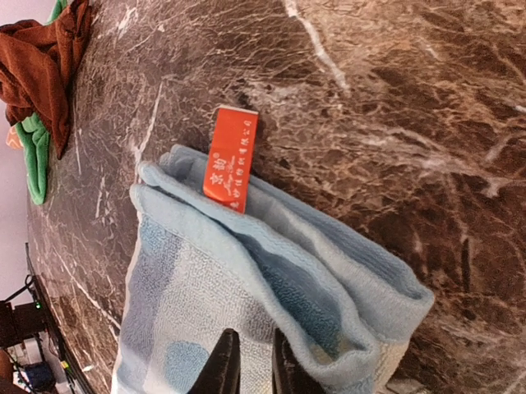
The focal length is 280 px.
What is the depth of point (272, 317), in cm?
8.6
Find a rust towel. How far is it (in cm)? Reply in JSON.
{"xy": [41, 57], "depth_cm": 22.2}
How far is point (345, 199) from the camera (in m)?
0.089
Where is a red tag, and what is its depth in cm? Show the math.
Position in the image: (227, 176)
Endpoints: (223, 204), (237, 108)
Size in pixels = √((237 − 223)² + (204 − 108)²) = 97 px
Physical size ≈ 3.7 cm
Distance = focal length × physical size ÷ size in pixels = 280 × 3.7 ÷ 97 = 10.7 cm
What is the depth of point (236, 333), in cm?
8.8
